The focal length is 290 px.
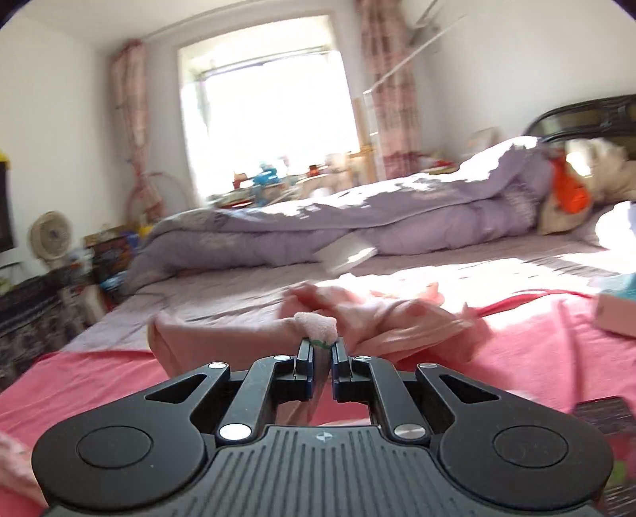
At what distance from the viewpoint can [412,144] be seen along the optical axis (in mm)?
2107

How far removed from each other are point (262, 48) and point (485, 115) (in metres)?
2.369

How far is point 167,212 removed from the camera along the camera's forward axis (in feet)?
7.750

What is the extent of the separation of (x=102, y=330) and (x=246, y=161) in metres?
2.747

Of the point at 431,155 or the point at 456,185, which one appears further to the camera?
the point at 431,155

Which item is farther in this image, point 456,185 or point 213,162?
point 213,162

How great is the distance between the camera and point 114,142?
2.105 m

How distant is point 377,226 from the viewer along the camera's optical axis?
949 mm

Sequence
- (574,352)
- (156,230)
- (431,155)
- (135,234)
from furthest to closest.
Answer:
(431,155) → (135,234) → (156,230) → (574,352)

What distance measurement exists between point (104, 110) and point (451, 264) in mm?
3073

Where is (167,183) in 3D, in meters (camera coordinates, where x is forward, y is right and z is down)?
(2.305, -1.399, -0.803)

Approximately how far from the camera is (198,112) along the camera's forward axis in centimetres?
262.8

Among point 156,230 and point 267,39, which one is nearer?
point 156,230

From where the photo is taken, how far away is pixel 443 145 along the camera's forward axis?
226.0 cm

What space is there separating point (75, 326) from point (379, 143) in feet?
7.975

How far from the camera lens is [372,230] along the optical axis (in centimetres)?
94.4

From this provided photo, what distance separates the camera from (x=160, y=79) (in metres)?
2.016

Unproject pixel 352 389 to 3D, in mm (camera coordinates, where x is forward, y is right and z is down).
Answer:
(93, 9, 38)

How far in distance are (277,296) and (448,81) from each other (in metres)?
2.239

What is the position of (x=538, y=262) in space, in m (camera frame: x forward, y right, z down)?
(0.632, 0.558, -0.029)

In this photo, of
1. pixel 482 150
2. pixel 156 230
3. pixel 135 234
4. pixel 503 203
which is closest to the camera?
pixel 503 203

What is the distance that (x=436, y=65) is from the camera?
191.6cm

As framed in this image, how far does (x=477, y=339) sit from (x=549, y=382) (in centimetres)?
15.0
